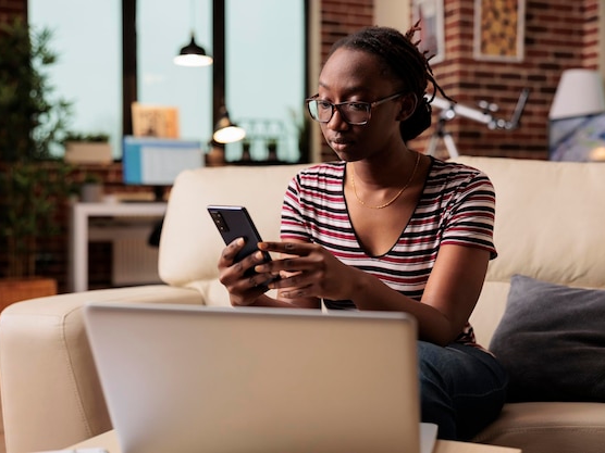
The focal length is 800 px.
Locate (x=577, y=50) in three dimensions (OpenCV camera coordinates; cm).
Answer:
(184, -118, 542)

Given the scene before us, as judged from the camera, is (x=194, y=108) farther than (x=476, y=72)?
Yes

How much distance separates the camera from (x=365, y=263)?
1.46 m

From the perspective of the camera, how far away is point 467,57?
5.03 metres

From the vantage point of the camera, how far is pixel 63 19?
5.62 m

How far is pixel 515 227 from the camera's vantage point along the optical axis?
1911 millimetres

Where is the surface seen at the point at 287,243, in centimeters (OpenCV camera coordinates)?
(-2, 2, 107)

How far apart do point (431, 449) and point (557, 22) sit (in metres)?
4.88

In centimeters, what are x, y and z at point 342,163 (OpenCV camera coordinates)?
(8, -13, 160)

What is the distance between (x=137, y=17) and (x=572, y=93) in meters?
3.07

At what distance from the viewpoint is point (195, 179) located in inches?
85.8

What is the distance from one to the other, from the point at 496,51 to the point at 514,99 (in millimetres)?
338

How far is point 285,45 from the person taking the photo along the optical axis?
6.25m

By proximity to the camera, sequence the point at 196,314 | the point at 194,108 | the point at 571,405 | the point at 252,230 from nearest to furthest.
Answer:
1. the point at 196,314
2. the point at 252,230
3. the point at 571,405
4. the point at 194,108

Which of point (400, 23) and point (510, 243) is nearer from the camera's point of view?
point (510, 243)

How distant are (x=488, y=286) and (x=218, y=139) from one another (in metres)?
2.56

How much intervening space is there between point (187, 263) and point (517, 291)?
0.84 m

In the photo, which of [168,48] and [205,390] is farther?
[168,48]

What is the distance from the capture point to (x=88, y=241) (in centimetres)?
552

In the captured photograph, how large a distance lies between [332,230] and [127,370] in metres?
0.73

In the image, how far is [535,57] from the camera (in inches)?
207

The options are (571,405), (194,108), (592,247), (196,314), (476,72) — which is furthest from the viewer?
(194,108)

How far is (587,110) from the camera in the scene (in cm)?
497
